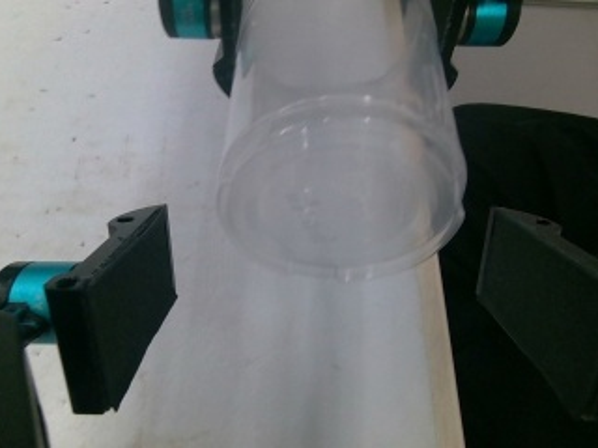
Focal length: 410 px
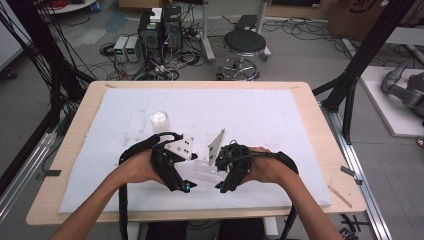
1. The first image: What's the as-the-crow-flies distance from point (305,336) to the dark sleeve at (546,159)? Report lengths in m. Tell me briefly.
About 0.280 m, straight-line.
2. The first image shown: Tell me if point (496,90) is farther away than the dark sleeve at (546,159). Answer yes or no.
Yes
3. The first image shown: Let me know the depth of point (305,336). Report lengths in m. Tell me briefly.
Approximately 0.205 m.
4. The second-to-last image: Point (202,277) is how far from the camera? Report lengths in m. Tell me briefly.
It's roughly 0.214 m from the lens.
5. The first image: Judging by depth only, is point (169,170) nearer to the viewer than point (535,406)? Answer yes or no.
Yes
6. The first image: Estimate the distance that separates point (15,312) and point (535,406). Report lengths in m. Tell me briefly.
Around 0.329 m, point to point.
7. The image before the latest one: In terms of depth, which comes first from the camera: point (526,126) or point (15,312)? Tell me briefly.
Point (15,312), by the look of it.
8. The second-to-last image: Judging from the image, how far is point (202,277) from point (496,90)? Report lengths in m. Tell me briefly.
Roughly 1.026 m.
